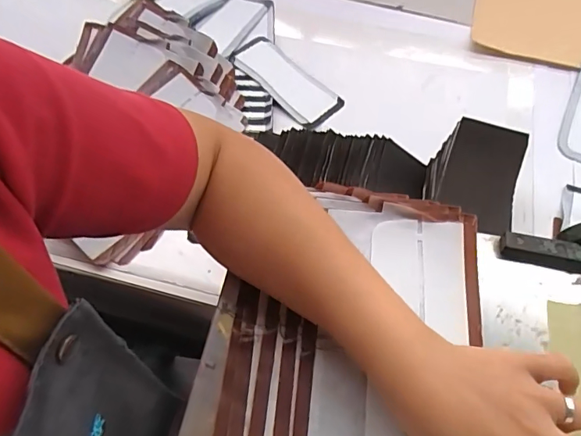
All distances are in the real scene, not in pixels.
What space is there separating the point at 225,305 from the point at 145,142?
139mm

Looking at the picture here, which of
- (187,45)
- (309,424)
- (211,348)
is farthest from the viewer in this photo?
(187,45)

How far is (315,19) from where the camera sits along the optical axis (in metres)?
0.812

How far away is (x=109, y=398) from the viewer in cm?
26.8

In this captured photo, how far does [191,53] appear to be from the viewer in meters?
0.606

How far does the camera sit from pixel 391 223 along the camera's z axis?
1.216ft

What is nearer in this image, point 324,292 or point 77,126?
point 77,126

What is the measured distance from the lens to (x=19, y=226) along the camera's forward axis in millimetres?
215

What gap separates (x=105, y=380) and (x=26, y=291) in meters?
0.074

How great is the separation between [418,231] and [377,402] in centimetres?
13.9

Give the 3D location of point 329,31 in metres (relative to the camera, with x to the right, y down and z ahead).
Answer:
(0.069, -0.330, 0.815)

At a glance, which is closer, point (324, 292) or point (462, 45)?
point (324, 292)

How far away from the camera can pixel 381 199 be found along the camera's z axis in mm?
374

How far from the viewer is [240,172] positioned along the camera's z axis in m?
0.323

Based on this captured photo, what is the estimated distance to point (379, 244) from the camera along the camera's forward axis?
36.8 centimetres

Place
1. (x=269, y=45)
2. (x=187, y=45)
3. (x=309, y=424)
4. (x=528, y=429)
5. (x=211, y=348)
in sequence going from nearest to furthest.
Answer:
1. (x=528, y=429)
2. (x=309, y=424)
3. (x=211, y=348)
4. (x=187, y=45)
5. (x=269, y=45)

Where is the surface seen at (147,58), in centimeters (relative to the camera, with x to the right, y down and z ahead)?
(-18.4, -20.6, 60.4)

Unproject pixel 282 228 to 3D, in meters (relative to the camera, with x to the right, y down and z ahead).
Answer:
(-0.005, 0.007, 0.306)

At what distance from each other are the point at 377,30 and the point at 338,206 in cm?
49.7

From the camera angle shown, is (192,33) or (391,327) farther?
(192,33)

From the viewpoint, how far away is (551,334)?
33.9 centimetres

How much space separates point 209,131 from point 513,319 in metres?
0.262
